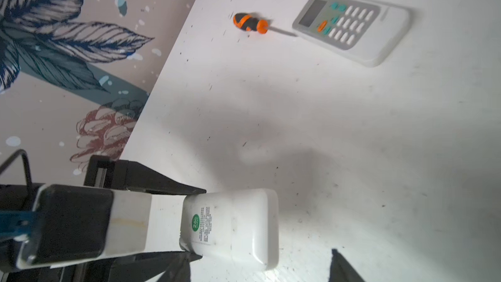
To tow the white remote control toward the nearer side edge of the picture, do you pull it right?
yes

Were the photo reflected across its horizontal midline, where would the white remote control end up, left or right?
right

